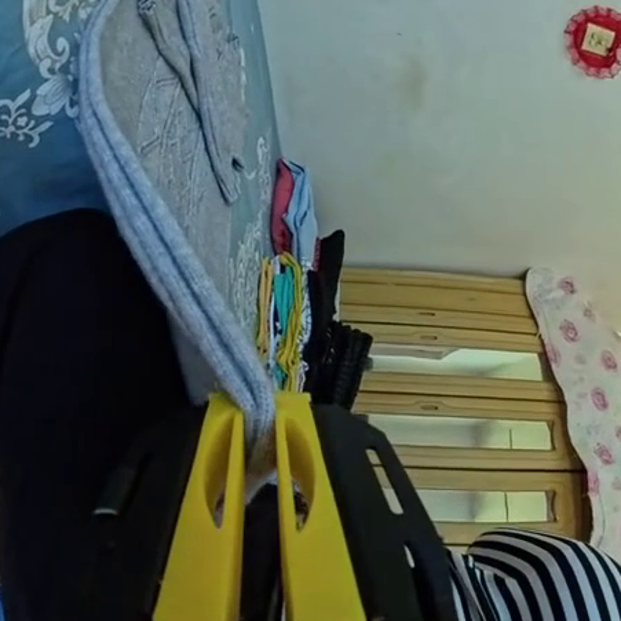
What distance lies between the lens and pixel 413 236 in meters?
1.803

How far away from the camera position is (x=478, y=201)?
61.31 inches

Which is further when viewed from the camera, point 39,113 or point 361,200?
point 361,200

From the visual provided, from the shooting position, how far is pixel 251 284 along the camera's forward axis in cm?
89.7

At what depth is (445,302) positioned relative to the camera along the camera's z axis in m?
1.906

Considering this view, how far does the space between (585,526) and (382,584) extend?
81.55 inches

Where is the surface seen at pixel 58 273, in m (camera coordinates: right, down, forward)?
(-0.170, -0.034, 0.232)

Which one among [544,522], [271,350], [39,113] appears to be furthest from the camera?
[544,522]

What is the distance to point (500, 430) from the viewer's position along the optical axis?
1671 millimetres

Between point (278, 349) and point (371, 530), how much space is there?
0.849 meters

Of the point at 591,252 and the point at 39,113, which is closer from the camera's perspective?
the point at 39,113

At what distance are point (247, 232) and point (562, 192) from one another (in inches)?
53.08

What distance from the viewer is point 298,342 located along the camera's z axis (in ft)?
2.945

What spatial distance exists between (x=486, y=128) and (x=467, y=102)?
0.132 meters

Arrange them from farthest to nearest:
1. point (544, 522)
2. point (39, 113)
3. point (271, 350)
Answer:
point (544, 522) → point (271, 350) → point (39, 113)

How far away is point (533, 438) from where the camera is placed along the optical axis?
1644mm

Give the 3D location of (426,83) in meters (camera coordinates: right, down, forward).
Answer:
(0.367, -0.715, 1.104)

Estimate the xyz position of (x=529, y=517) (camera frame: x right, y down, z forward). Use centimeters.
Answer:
(107.4, 89.2, 149.4)

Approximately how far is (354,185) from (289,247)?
1.726ft

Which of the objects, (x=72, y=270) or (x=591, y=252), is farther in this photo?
(x=591, y=252)

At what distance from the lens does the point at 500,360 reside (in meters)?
1.815

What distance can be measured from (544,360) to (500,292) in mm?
407

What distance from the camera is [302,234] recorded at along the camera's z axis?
1182 millimetres
